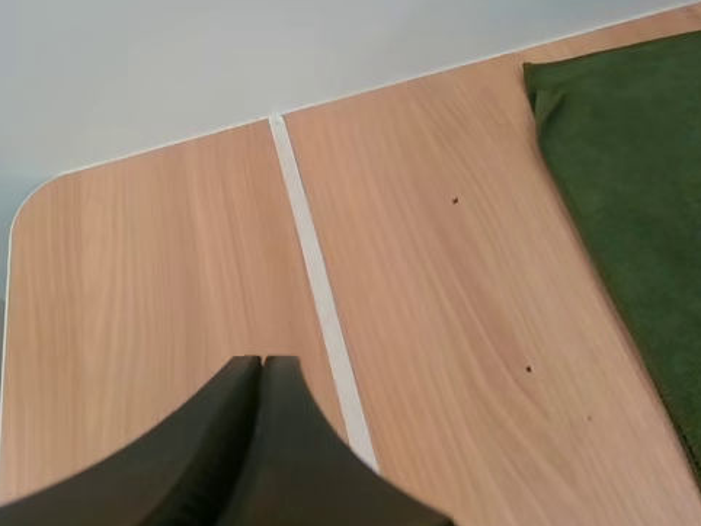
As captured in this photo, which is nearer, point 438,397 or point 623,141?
point 438,397

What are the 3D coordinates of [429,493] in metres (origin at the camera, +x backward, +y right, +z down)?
(-0.311, 0.042, 0.124)

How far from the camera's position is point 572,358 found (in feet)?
1.100

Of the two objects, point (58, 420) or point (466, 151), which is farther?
point (466, 151)

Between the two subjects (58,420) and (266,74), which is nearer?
(58,420)

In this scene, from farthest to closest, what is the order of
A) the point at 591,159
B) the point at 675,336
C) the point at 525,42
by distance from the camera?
the point at 525,42, the point at 591,159, the point at 675,336

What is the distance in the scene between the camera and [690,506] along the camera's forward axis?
0.298 m

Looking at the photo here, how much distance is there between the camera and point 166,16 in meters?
0.335

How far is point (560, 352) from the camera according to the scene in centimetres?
33.7

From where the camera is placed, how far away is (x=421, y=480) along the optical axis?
31.4 cm

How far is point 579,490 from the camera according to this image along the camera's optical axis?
30.6cm

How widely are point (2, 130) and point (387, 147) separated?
0.274m

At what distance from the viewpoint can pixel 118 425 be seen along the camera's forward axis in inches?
13.57

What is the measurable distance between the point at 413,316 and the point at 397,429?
69 mm

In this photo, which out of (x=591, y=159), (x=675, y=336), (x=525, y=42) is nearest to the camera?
(x=675, y=336)

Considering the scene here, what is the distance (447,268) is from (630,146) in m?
0.155

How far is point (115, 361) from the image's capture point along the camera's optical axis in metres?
0.363

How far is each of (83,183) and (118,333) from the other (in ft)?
0.438

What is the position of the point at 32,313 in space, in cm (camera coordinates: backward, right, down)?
(-38.4, -22.2, 3.5)

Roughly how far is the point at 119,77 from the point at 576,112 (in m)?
0.319

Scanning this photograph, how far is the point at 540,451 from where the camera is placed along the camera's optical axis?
1.036ft

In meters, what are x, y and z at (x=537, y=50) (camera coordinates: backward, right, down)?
(-0.438, 0.145, -0.167)

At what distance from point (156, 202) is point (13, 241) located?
0.113m
